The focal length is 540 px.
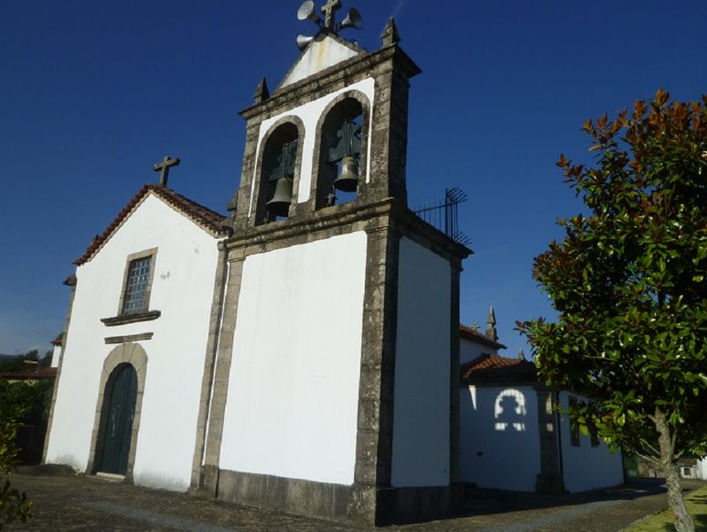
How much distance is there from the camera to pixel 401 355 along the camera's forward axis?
945 cm

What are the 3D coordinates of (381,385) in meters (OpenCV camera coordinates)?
(0.46, 1.93, 8.70)

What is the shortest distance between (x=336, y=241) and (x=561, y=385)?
535cm

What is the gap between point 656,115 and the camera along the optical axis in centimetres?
522

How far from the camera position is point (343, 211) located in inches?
390

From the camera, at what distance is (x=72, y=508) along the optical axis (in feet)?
27.8

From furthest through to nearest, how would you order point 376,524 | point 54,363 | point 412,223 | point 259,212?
point 54,363
point 259,212
point 412,223
point 376,524

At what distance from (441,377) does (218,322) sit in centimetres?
486

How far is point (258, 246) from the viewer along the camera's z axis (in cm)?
1136

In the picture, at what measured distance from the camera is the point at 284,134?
40.9 feet

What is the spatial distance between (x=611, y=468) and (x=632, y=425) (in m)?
16.9

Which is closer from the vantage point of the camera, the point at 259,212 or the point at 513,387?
the point at 259,212

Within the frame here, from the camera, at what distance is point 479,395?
1667 cm

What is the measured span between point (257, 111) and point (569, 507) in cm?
1136

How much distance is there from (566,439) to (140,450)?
11826 mm

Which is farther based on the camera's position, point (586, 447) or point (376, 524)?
point (586, 447)

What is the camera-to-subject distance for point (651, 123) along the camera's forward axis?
5.27m

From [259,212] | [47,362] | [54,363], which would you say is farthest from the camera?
[47,362]

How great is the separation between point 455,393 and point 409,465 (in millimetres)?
2132

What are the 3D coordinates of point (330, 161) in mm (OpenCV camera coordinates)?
(-482, -2192, 11258)

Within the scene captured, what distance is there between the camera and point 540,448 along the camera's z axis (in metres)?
15.1

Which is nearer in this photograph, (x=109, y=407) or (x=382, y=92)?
(x=382, y=92)

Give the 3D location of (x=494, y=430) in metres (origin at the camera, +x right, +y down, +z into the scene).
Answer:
(4.24, 4.96, 16.16)
